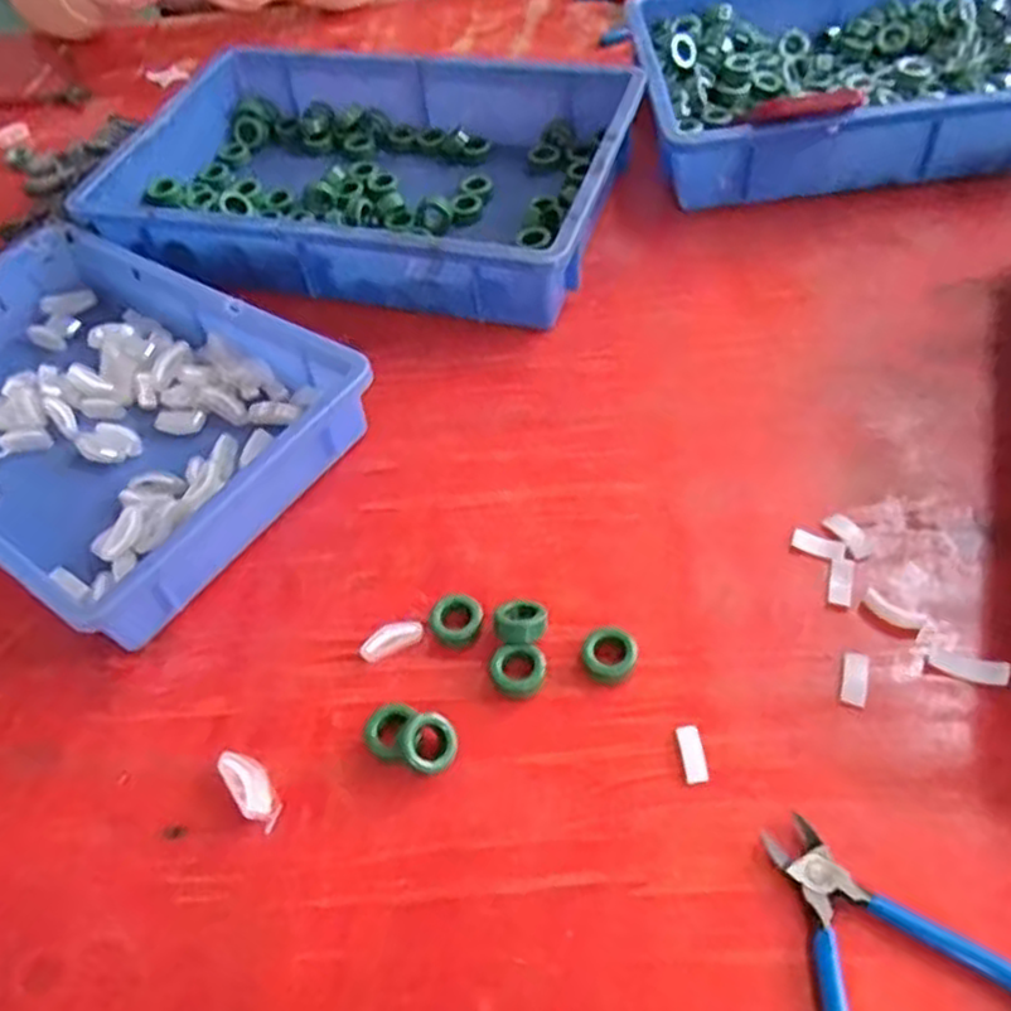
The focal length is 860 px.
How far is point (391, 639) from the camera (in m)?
0.495
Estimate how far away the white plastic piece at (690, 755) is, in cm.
45.0
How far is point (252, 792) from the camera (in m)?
0.453
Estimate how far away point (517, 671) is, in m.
0.479
